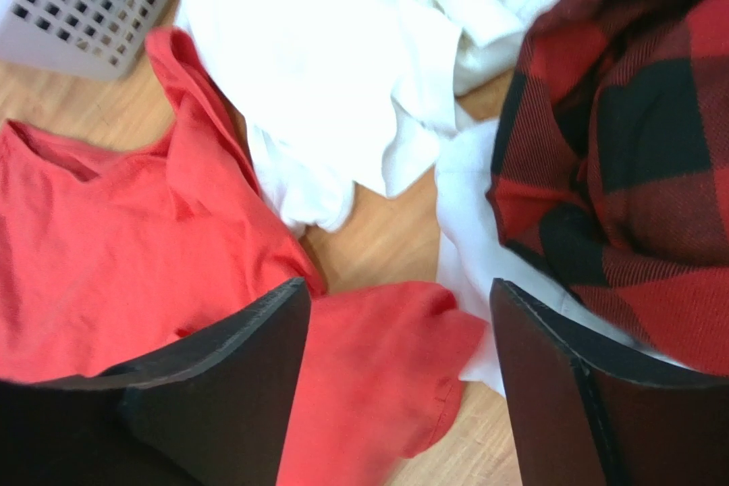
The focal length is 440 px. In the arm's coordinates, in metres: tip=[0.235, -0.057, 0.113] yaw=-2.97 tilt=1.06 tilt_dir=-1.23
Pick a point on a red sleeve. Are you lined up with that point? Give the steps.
Red sleeve: at (380, 374)
Going straight down, the gripper lands at: (448, 296)
Gap right in the image ≈ -0.039 m
Gap up in the image ≈ -0.041 m
Image right, in the arm's axes = (cos(yaw), sin(yaw)) = (cos(-2.97), sin(-2.97)) = (-0.985, -0.171)
Image up, in the arm's axes = (-sin(yaw), cos(yaw)) = (0.171, -0.985)
Move = gap right * image right + gap up * image up = -0.039 * (-0.985, -0.171) + (-0.041) * (0.171, -0.985) = (0.031, 0.047) m
Target = tip + move = (0.235, -0.057) + (0.031, 0.047) = (0.266, -0.010) m
Distance to move = sqrt(0.031^2 + 0.047^2) = 0.056 m
Lined up (within 0.02 m)? 0.056 >= 0.02, so no
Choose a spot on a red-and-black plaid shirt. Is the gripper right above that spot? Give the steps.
Red-and-black plaid shirt: at (686, 172)
Going straight down, the gripper lands at: (448, 296)
Gap right in the image ≈ 0.089 m
Gap up in the image ≈ 0.032 m
Image right, in the arm's axes = (cos(yaw), sin(yaw)) = (cos(-2.97), sin(-2.97)) = (-0.985, -0.171)
Image up, in the arm's axes = (-sin(yaw), cos(yaw)) = (0.171, -0.985)
Move = gap right * image right + gap up * image up = 0.089 * (-0.985, -0.171) + 0.032 * (0.171, -0.985) = (-0.082, -0.047) m
Target = tip + move = (0.235, -0.057) + (-0.082, -0.047) = (0.153, -0.104) m
Distance to move = sqrt((-0.082)^2 + (-0.047)^2) = 0.095 m
Lined up (within 0.02 m)? 0.095 >= 0.02, so no
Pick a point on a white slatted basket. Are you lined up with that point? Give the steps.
White slatted basket: at (76, 35)
Going straight down, the gripper lands at: (448, 296)
Gap right in the image ≈ -0.230 m
Gap up in the image ≈ 0.169 m
Image right, in the arm's axes = (cos(yaw), sin(yaw)) = (cos(-2.97), sin(-2.97)) = (-0.985, -0.171)
Image up, in the arm's axes = (-sin(yaw), cos(yaw)) = (0.171, -0.985)
Move = gap right * image right + gap up * image up = -0.230 * (-0.985, -0.171) + 0.169 * (0.171, -0.985) = (0.255, -0.127) m
Target = tip + move = (0.235, -0.057) + (0.255, -0.127) = (0.490, -0.184) m
Distance to move = sqrt(0.255^2 + (-0.127)^2) = 0.285 m
Lined up (within 0.02 m)? 0.285 >= 0.02, so no
